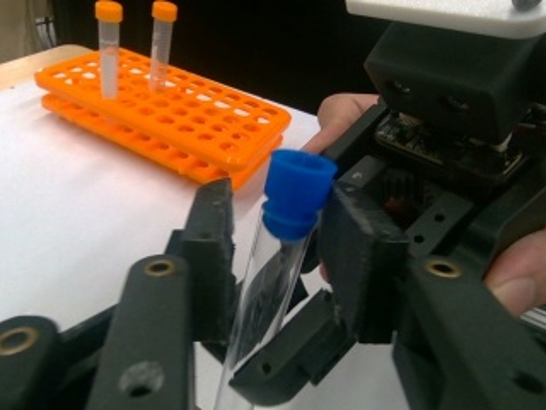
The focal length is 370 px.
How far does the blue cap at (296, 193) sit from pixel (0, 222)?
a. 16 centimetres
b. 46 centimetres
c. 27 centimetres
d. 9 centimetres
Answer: c. 27 centimetres
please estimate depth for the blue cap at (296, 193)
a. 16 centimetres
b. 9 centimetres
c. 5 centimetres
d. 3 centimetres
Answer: b. 9 centimetres
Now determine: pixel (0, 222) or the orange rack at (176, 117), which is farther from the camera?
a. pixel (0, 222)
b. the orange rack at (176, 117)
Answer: b. the orange rack at (176, 117)
